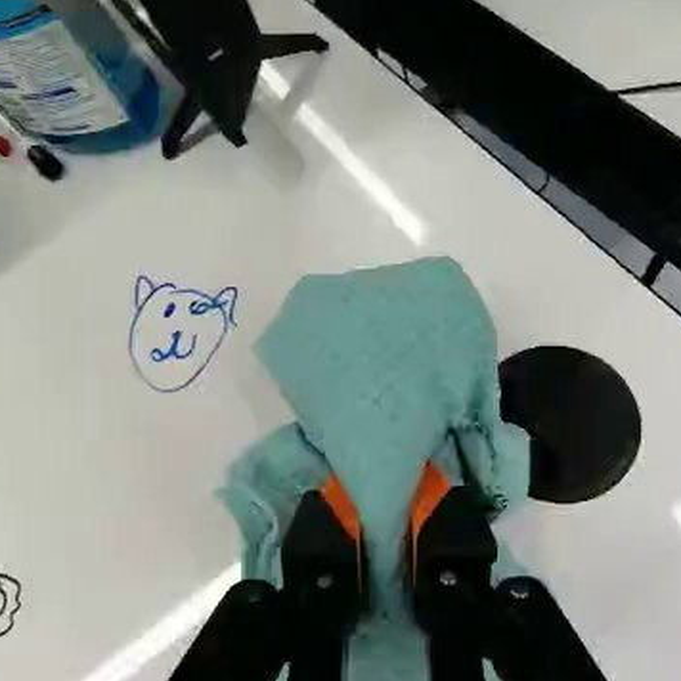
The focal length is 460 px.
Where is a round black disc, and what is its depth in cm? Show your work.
Pixel: (580, 423)
Endpoints: (549, 347), (598, 494)
Apparent size = sqrt((598 - 549)^2 + (494 - 347)^2) = 155 px
Actual size: about 8.7 cm
Depth = focal length * actual size / apparent size = 460 * 8.7 / 155 = 25.8 cm
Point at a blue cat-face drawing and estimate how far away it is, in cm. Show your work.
Pixel: (176, 333)
Endpoints: (175, 390), (186, 287)
Apparent size = sqrt((186 - 175)^2 + (390 - 287)^2) = 104 px
Actual size: about 7.4 cm
Depth = focal length * actual size / apparent size = 460 * 7.4 / 104 = 32.7 cm
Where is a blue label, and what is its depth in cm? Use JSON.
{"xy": [46, 67], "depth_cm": 29.4}
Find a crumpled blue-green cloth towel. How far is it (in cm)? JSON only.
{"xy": [381, 351], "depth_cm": 16.9}
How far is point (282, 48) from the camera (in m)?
0.34
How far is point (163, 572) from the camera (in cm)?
27.0
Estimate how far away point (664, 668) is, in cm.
22.1
